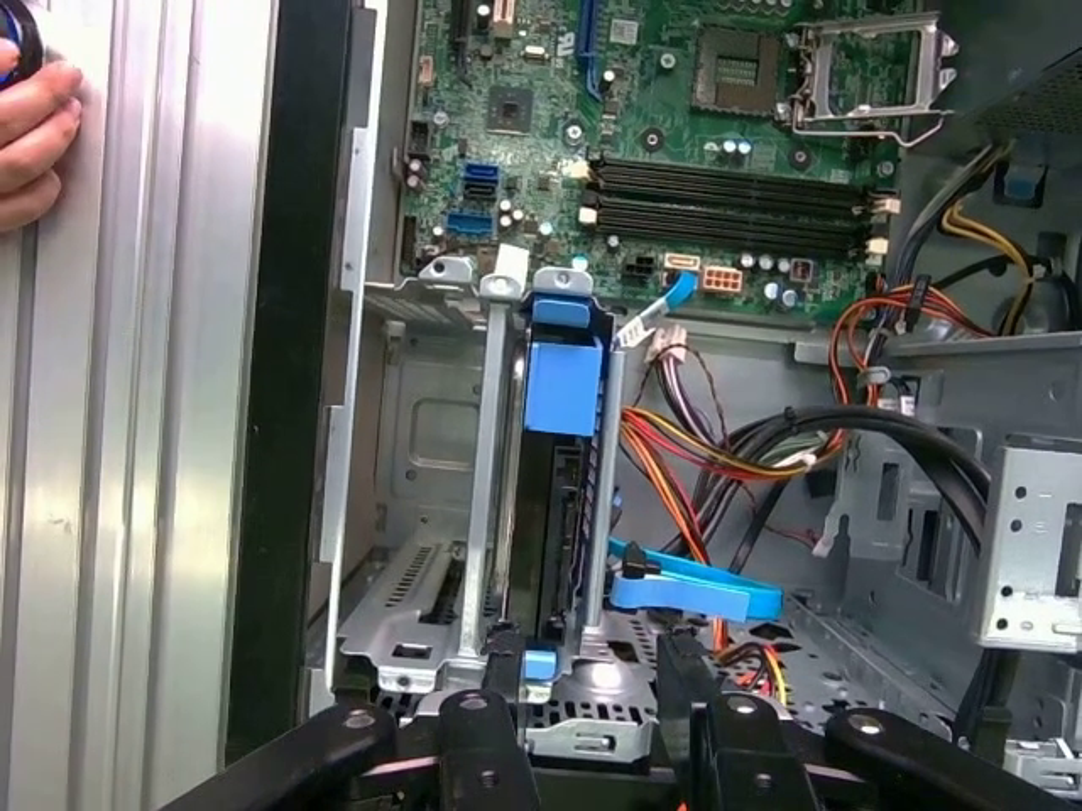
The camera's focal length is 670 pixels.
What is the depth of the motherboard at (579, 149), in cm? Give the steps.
Actual span ≈ 24.5 cm
Endpoints: (408, 143), (897, 162)
Apparent span = √((897 − 408)² + (162 − 143)²) = 489 px
Depth = focal length × actual span / apparent span = 670 × 24.5 / 489 = 33.6 cm
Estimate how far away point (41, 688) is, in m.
0.358
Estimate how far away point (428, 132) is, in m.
0.323
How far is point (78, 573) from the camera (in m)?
0.356
